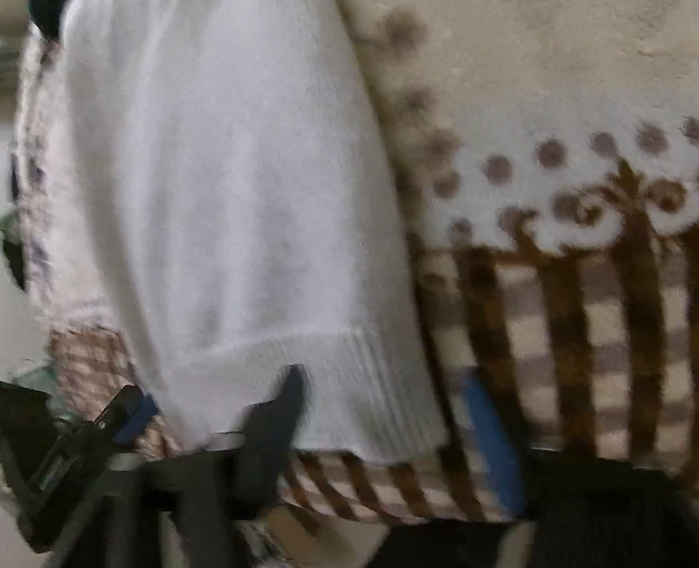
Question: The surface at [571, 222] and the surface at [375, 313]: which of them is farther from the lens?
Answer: the surface at [375, 313]

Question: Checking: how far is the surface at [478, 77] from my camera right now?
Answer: 0.093 meters

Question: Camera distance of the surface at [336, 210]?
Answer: 0.128 meters

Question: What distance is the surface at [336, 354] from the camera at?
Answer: 0.143 meters

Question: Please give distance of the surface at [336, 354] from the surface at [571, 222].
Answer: 0.102 meters

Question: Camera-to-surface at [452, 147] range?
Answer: 0.105 meters

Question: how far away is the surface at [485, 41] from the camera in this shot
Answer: 0.087 meters

